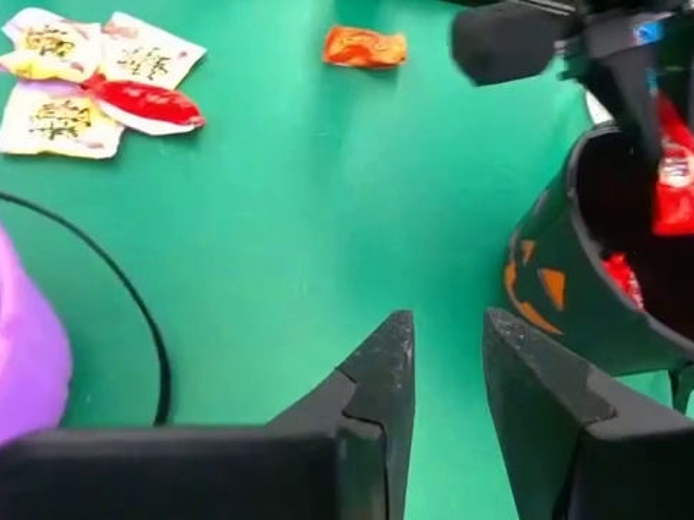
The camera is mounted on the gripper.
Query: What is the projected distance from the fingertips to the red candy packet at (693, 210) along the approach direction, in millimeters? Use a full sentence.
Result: Only counting the approach direction, the red candy packet at (693, 210) is forward of the fingertip plane by 132 mm.
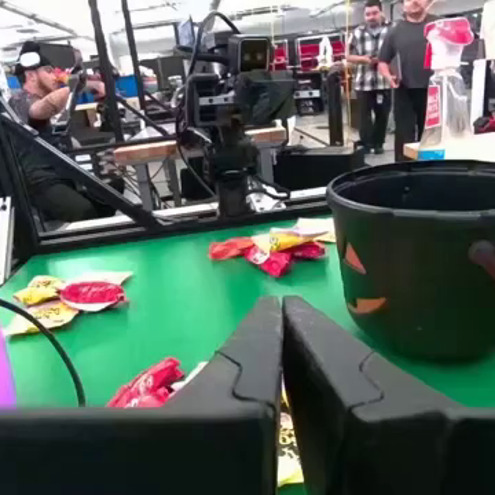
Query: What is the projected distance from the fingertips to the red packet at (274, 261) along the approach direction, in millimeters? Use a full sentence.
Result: Only counting the approach direction, the red packet at (274, 261) is forward of the fingertip plane by 420 mm.
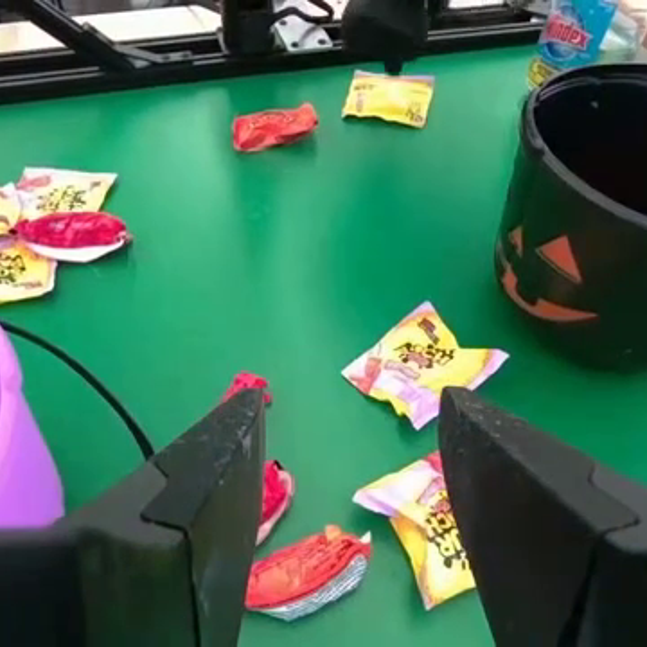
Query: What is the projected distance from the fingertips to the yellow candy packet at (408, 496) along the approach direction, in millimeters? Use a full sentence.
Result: Only counting the approach direction, the yellow candy packet at (408, 496) is forward of the fingertip plane by 162 mm.
